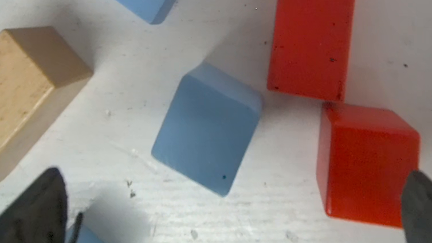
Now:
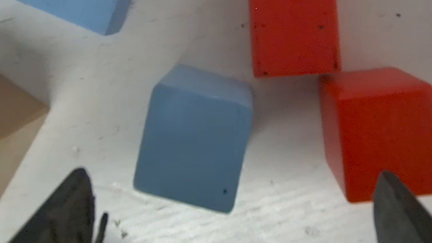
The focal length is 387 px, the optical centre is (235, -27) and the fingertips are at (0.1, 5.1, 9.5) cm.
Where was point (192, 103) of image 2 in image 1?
[211, 98]
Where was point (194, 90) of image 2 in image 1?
[214, 87]
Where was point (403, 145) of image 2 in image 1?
[384, 180]
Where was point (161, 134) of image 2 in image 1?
[180, 117]
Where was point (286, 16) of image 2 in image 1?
[304, 43]
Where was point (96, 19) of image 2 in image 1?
[146, 9]
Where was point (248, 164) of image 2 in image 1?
[247, 162]
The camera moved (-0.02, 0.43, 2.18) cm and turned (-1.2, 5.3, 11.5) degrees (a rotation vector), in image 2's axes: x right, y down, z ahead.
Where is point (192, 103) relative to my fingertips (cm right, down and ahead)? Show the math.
Same point in image 1: (211, 98)
Lens distortion: small
Without the rotation = (211, 98) rotated by (1.2, -5.3, -11.5) degrees = (200, 96)
Shift in x = 200 − 192 = 8 px, too small to triangulate
Depth by eye ≈ 11.5 cm
Right of the camera ≈ -1.3 cm
Down from the camera ≈ 3.6 cm
Offset = (right, down, depth) − fingertips = (-1.3, 3.6, 11.5) − (0.1, 5.1, 9.5) = (-1.4, -1.5, 2.0) cm
Between the fingers? no
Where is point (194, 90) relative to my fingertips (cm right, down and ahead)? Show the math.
Same point in image 1: (214, 87)
Lens distortion: small
Without the rotation = (214, 87) rotated by (1.2, -5.3, -11.5) degrees = (201, 84)
Shift in x = 201 − 194 = 7 px, too small to triangulate
Depth by eye ≈ 11.7 cm
Right of the camera ≈ -1.2 cm
Down from the camera ≈ 3.3 cm
Offset = (right, down, depth) − fingertips = (-1.2, 3.3, 11.7) − (0.1, 5.1, 9.5) = (-1.3, -1.8, 2.2) cm
Between the fingers? no
